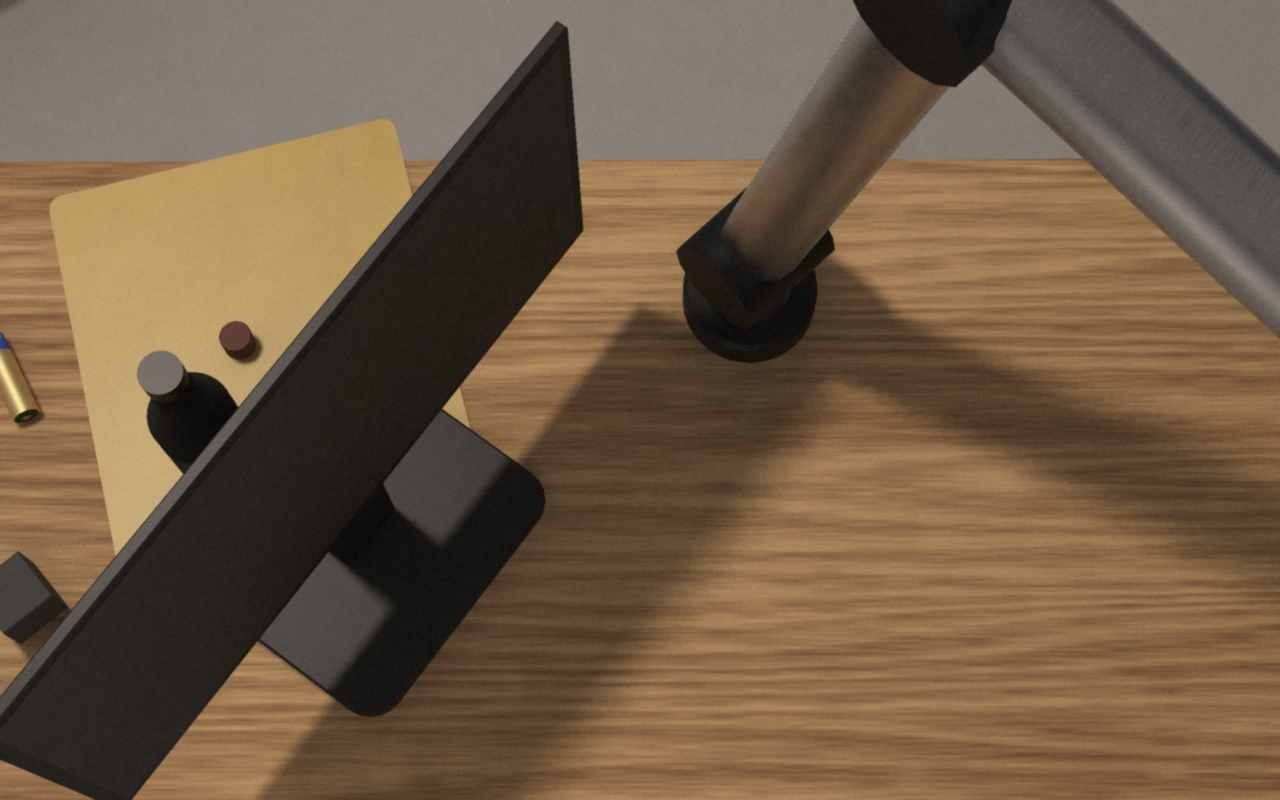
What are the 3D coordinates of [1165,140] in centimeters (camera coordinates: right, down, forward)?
(23.2, -11.5, 91.7)

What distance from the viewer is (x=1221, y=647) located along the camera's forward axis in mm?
1526

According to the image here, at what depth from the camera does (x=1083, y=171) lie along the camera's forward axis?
1.637 m

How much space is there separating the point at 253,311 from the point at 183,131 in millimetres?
1059

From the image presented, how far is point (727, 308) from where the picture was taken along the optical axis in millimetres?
1501

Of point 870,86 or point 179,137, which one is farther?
point 179,137

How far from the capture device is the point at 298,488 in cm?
127.5

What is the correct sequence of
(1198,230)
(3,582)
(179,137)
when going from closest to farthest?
(1198,230) → (3,582) → (179,137)

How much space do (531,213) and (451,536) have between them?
301 millimetres

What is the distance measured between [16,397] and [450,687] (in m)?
0.396

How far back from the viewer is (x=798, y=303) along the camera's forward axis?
1568mm

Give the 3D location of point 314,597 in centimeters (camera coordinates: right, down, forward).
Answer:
(-24.0, 14.5, 152.6)

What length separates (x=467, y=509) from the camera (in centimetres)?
154.5

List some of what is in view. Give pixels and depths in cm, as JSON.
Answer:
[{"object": "block", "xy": [26, 599], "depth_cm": 149.5}, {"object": "cylinder", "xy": [237, 340], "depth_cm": 157.3}]

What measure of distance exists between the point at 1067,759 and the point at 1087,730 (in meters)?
0.026

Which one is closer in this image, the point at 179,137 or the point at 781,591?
the point at 781,591

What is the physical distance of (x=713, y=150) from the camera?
2581 millimetres

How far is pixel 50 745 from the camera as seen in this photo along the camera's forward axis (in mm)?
1166
